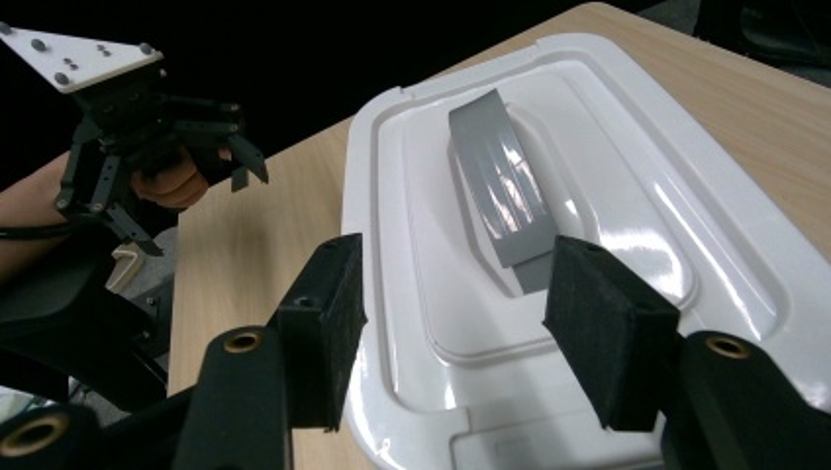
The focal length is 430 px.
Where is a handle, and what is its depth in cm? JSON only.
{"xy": [500, 185], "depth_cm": 17.6}
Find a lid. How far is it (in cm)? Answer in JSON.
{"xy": [628, 177], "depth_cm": 19.2}
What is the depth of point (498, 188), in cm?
17.6
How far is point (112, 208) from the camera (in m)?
0.292
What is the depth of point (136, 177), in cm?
35.4
